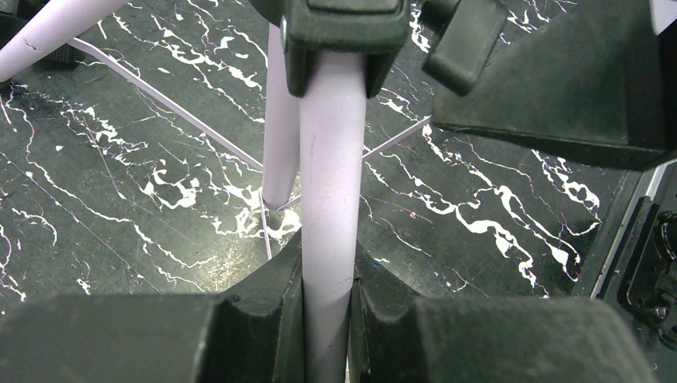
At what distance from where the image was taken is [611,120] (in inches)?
4.55

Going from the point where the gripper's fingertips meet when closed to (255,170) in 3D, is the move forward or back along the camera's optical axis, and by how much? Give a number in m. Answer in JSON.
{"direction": "forward", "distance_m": 0.139}

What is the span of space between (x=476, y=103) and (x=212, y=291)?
21.9 centimetres

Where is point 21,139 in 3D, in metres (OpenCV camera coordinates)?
(-0.235, -0.042, 0.257)

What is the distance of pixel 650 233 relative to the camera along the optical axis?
0.348m

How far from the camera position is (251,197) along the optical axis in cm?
28.1

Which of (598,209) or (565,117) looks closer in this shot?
(565,117)

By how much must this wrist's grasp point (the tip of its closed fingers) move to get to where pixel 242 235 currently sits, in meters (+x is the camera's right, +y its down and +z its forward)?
(-0.068, 0.014, 0.122)

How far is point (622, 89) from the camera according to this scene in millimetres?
118

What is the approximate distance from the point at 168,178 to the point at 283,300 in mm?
235

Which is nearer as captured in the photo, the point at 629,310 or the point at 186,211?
the point at 186,211

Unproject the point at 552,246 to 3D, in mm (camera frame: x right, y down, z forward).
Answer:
(211, 50, 328)

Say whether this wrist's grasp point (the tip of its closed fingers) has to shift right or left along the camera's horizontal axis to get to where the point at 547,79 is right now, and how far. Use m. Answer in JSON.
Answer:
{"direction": "right", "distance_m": 0.079}

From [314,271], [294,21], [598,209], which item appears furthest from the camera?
[598,209]

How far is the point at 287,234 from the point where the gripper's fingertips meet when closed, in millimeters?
135

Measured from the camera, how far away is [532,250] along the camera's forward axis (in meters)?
0.322

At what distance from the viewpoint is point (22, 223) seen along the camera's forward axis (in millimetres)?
241

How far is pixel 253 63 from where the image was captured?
0.319 m

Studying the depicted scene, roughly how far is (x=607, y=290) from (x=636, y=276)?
1.35 inches

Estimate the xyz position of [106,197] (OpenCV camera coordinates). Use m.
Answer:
(-0.170, 0.002, 0.258)

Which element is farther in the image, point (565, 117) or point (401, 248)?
point (401, 248)

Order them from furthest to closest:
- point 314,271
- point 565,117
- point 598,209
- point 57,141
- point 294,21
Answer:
point 598,209 → point 57,141 → point 565,117 → point 314,271 → point 294,21

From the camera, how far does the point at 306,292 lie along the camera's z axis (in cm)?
8.7

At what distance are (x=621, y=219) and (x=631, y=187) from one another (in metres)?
0.044

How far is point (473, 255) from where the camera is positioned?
0.308 metres

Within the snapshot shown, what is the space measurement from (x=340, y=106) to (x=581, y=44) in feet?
0.376

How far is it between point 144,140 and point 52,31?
5.92 inches
